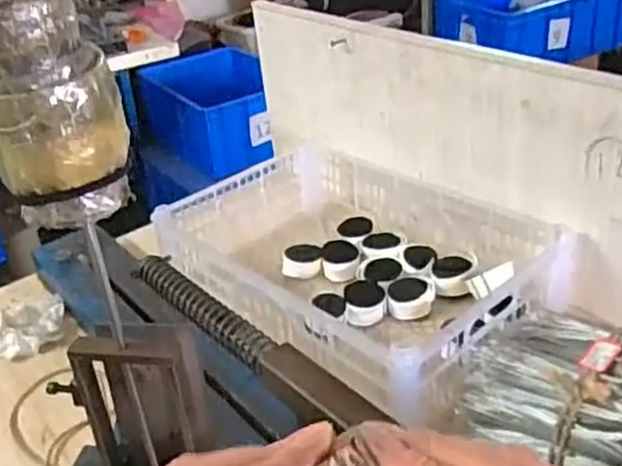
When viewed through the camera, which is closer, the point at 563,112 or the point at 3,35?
the point at 3,35

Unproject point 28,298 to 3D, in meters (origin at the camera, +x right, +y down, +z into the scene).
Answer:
(-0.364, 0.084, 0.879)

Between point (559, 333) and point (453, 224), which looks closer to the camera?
point (559, 333)

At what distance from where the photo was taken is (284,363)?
0.538 meters

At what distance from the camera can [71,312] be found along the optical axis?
2.760ft

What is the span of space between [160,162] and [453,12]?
1.172 m

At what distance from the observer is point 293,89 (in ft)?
3.338

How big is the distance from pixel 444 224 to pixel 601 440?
1.097 feet

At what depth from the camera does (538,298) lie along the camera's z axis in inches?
30.09

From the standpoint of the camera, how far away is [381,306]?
808mm

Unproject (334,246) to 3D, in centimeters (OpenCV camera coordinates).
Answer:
(2.8, 1.6, 90.4)

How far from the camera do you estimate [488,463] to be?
20.7 cm

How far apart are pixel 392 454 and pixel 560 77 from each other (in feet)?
1.909

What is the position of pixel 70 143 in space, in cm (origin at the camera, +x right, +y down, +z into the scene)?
(-10.8, -4.0, 30.5)

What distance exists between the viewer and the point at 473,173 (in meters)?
0.859

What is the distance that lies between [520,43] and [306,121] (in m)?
1.676

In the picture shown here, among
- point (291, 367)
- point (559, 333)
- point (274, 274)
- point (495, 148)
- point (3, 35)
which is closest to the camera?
point (3, 35)

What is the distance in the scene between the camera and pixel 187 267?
831 mm

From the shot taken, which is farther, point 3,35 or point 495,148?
point 495,148

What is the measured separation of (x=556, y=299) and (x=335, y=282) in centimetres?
25.3

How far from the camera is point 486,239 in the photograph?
0.838m

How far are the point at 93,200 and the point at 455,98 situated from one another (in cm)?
57.0

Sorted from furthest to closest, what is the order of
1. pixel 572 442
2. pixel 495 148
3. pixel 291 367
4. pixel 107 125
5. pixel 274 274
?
pixel 274 274, pixel 495 148, pixel 572 442, pixel 291 367, pixel 107 125
